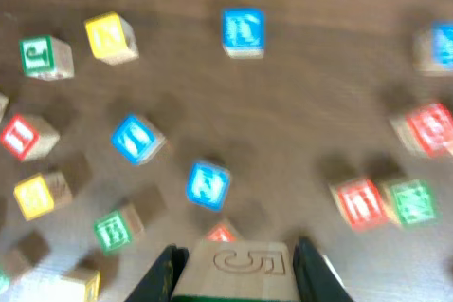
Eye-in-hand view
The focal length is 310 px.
<question>Reading the picture like a line of English text, which of the blue-topped cube located at (209,177) or the green-faced cube located at (45,52) would you reach last?</question>
<answer>the blue-topped cube</answer>
<question>If the arms must not cross, with one working from the image's left and the other from its right, which object goes to the left arm, the blue-topped cube located at (209,177) or the green-faced cube located at (45,52)?</question>
<answer>the green-faced cube</answer>
